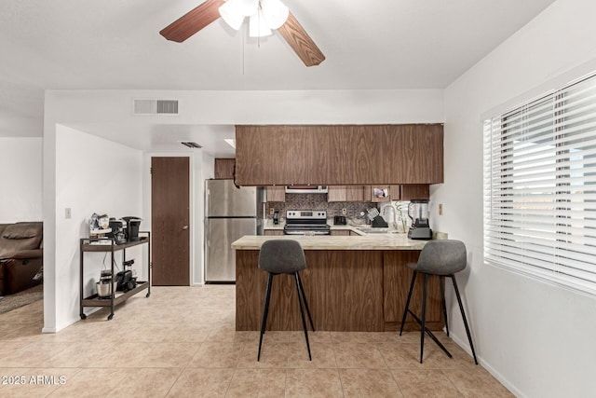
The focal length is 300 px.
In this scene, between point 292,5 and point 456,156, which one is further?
point 456,156

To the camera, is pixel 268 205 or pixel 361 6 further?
pixel 268 205

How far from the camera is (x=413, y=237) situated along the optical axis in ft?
10.5

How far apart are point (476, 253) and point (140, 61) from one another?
3.17 metres

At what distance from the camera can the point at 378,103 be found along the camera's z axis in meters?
3.10

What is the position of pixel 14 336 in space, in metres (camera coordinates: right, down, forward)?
(-2.79, 1.35, 2.96)

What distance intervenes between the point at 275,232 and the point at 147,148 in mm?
2319

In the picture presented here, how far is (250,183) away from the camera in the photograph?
313 cm

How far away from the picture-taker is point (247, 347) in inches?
107

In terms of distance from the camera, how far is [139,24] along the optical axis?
1.91 metres

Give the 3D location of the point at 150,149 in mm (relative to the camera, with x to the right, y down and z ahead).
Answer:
(-2244, -750, 4578)

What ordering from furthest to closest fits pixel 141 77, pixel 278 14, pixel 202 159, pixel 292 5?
1. pixel 202 159
2. pixel 141 77
3. pixel 292 5
4. pixel 278 14

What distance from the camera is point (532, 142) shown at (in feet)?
6.46

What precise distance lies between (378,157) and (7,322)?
173 inches

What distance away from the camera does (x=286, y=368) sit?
236cm

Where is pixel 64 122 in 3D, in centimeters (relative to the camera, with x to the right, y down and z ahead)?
(-238, -78, 307)

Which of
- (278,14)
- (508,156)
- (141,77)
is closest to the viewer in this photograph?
(278,14)

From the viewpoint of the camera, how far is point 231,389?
6.91 ft

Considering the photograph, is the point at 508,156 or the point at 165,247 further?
the point at 165,247

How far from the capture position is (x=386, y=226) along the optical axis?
16.1ft

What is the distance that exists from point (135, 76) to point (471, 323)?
3648 mm

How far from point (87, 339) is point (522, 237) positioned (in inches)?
149

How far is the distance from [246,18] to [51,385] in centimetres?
288
